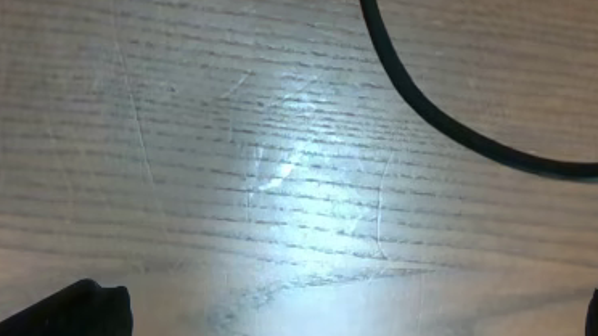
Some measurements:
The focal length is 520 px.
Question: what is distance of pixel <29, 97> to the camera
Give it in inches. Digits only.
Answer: 7.1

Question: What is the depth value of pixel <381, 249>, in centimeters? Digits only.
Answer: 21.8

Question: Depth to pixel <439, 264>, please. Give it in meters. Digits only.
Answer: 0.224

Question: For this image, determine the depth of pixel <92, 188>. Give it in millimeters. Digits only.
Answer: 199

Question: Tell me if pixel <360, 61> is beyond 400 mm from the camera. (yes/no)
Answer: no

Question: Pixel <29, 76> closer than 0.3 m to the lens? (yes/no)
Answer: yes

